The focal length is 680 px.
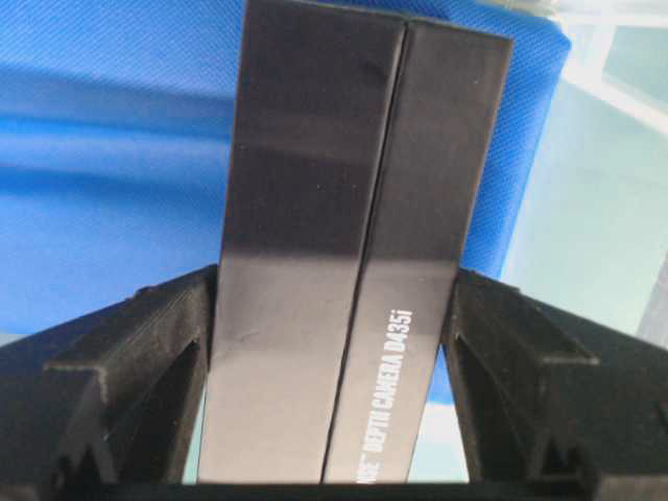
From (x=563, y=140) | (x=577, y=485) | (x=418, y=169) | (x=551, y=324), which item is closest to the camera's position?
(x=577, y=485)

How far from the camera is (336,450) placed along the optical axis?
0.16 metres

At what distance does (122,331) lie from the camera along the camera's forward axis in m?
0.11

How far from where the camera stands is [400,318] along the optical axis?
0.482 feet

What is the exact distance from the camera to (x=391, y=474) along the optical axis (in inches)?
6.40

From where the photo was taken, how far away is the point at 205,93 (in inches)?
8.21

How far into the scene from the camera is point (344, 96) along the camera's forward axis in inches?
5.07

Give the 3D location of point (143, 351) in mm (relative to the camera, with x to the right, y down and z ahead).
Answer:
(-29, 14, 106)

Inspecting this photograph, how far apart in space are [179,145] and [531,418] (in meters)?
0.15

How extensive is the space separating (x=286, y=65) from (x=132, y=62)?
0.318 feet

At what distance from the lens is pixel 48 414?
0.266 ft

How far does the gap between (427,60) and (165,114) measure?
0.11 m

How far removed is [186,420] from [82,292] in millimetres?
125

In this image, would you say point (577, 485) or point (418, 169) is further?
point (418, 169)

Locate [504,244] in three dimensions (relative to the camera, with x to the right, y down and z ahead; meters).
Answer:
(0.061, -0.005, 0.239)

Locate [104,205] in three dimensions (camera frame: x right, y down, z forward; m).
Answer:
(-0.075, -0.018, 0.225)

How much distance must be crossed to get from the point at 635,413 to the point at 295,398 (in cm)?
8.7

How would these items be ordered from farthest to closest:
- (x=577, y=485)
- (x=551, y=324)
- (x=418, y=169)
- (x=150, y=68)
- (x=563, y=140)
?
(x=563, y=140), (x=150, y=68), (x=418, y=169), (x=551, y=324), (x=577, y=485)

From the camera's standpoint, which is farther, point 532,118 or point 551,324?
point 532,118

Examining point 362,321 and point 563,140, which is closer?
point 362,321

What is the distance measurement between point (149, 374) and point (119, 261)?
133 millimetres

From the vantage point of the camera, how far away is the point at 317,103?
5.09 inches

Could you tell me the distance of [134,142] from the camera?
0.709 ft
